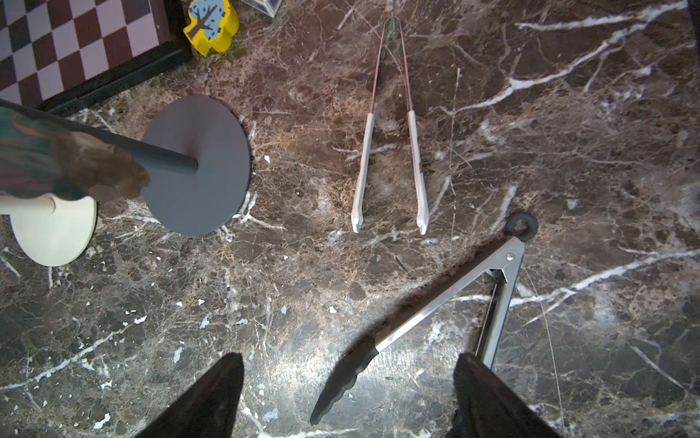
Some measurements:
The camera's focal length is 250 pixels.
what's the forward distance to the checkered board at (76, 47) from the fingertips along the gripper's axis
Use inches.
9.8
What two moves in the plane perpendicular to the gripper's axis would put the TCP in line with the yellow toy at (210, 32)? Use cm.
14.1 left / 14.0 up
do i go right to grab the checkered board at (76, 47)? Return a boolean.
False
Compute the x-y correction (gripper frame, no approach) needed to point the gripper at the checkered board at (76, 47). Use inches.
11.5 left / 5.1 up
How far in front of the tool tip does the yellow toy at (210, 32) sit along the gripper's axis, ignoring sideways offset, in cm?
24.0
